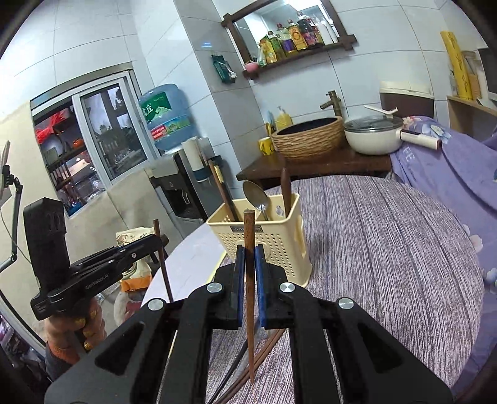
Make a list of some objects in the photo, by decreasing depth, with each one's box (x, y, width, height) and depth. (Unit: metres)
yellow mug: [258, 137, 17, 19]; 1.186 m
yellow soap bottle: [275, 106, 18, 25]; 1.136 m
paper towel roll: [181, 137, 23, 34]; 0.919 m
blue water jug: [139, 84, 58, 67]; 0.906 m
bronze faucet: [320, 90, 23, 27]; 0.871 m
brown woven basin: [271, 117, 74, 44]; 0.759 m
white cooking pot: [344, 105, 98, 50]; 0.540 m
metal spoon: [243, 181, 26, 40]; 0.309 m
beige plastic basket: [207, 194, 105, 93]; 0.250 m

